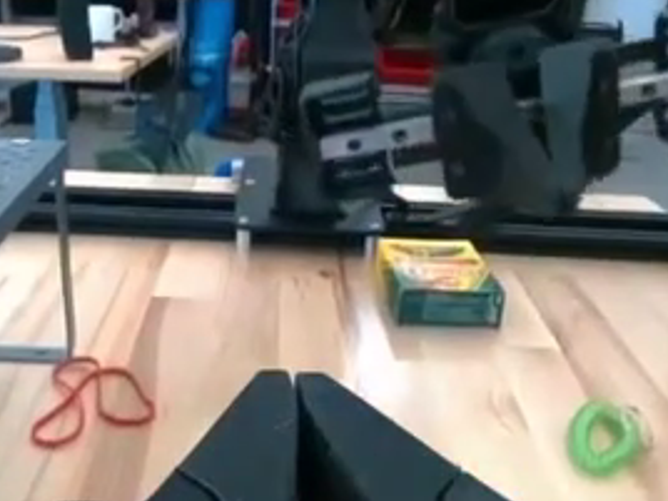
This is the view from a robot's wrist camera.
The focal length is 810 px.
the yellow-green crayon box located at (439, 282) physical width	81 mm
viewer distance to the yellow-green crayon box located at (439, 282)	553 mm
